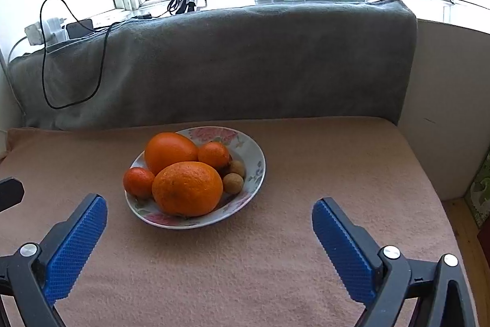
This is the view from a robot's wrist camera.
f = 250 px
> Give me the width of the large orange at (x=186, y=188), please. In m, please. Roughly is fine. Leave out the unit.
0.07
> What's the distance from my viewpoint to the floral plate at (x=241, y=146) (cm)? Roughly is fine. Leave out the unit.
34
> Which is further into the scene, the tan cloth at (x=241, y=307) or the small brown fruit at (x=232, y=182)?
small brown fruit
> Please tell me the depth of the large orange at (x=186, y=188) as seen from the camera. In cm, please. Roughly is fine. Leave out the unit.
23
